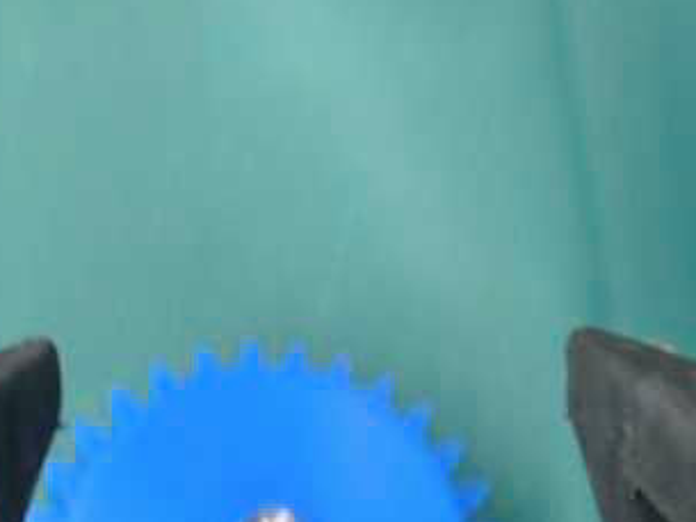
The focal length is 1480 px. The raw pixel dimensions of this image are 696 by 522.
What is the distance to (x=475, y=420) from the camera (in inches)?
12.38

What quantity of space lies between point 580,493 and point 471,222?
6.5cm

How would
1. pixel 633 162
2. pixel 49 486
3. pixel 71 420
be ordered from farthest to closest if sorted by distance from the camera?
1. pixel 633 162
2. pixel 71 420
3. pixel 49 486

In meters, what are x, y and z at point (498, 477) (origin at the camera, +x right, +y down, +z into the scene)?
(0.032, 0.045, 0.310)

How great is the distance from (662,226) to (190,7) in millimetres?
119

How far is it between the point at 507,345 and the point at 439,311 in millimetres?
17

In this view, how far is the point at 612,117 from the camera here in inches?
13.65

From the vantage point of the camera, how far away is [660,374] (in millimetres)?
132

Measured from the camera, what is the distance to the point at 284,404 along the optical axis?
272mm

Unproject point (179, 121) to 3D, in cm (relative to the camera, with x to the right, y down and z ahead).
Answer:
(-3.8, -3.1, 33.4)

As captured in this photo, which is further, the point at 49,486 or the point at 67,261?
the point at 67,261

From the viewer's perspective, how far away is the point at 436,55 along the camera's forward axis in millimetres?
348

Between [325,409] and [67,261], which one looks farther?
[67,261]

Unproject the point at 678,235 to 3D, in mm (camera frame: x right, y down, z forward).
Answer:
(75, -6, 337)

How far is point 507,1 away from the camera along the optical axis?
356 millimetres

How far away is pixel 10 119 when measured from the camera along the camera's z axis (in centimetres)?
33.0

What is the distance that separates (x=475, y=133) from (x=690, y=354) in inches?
2.73

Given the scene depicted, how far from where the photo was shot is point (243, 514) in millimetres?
262

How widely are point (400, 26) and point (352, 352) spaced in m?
0.082

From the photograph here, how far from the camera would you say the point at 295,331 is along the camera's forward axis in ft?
1.043

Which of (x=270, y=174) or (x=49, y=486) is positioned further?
(x=270, y=174)

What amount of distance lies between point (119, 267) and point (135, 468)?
0.221 feet

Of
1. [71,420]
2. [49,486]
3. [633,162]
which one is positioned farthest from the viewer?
[633,162]
